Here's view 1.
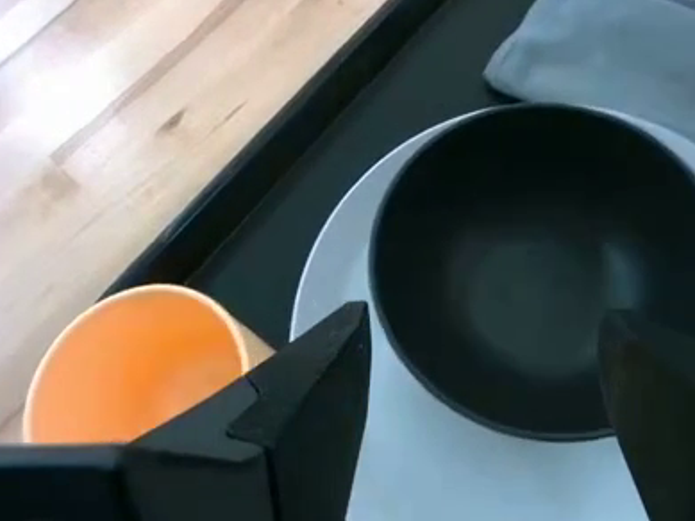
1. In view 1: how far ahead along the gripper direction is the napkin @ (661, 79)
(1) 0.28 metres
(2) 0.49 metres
1
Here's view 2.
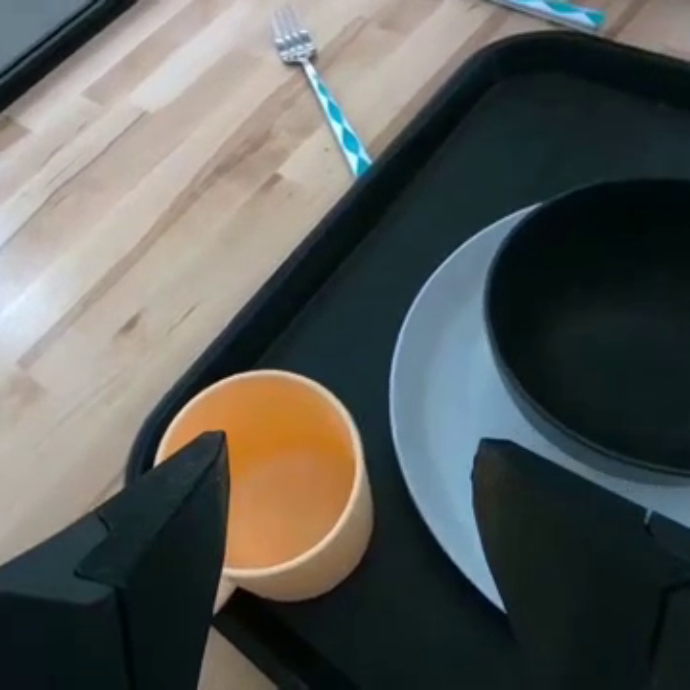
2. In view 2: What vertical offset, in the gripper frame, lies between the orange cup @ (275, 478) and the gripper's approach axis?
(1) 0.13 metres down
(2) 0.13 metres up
1
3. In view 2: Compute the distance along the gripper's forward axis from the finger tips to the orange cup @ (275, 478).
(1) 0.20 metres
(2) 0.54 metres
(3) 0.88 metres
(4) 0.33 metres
1
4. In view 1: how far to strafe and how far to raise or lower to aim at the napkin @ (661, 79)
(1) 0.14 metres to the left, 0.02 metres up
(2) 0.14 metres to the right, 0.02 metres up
2
